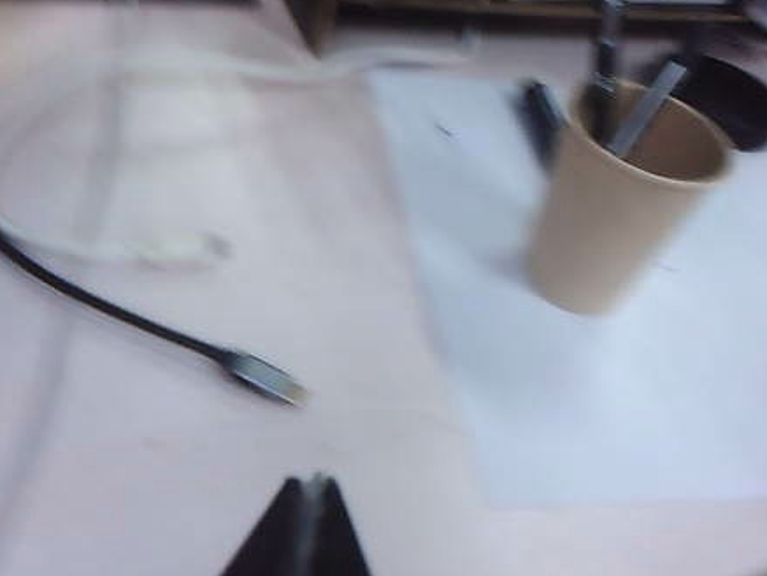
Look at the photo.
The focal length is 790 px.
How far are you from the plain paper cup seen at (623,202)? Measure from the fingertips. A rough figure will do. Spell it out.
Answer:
twenty-six centimetres
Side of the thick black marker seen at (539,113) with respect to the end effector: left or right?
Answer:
right
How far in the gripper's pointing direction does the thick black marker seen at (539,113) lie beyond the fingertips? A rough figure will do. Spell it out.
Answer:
forty centimetres
